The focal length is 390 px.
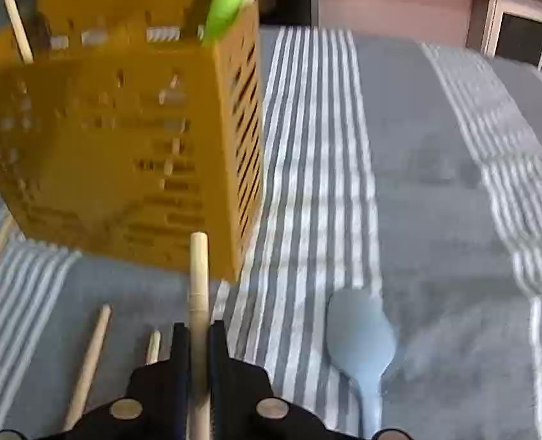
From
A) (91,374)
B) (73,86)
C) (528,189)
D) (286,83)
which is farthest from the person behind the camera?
(286,83)

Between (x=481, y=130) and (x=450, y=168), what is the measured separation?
3.15 inches

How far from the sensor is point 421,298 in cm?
20.0

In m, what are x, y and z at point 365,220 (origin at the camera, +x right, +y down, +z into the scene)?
(0.059, 0.000, 0.239)

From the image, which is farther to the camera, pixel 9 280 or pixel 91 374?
pixel 9 280

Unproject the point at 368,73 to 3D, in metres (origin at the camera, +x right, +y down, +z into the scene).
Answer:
(0.104, -0.148, 0.375)

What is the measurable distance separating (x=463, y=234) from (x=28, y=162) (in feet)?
0.846

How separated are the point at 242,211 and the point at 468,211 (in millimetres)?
158

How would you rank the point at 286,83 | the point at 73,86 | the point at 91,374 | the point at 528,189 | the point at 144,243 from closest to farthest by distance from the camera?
the point at 73,86
the point at 91,374
the point at 144,243
the point at 528,189
the point at 286,83

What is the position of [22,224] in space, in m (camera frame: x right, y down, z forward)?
(-0.159, 0.002, 0.217)

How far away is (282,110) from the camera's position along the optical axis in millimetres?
327

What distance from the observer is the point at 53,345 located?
17.6 centimetres

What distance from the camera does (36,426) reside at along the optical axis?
14.4 centimetres

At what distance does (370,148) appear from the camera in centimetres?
29.0

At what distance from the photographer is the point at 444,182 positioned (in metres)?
0.264

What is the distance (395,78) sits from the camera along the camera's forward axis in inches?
14.57

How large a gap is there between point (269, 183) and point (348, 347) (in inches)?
4.95

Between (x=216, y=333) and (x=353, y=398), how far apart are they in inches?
3.67

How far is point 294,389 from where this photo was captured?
16.9 cm

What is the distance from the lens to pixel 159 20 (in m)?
0.184

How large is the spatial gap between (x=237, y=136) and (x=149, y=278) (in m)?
0.098

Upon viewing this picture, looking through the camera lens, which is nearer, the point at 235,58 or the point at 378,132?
the point at 235,58
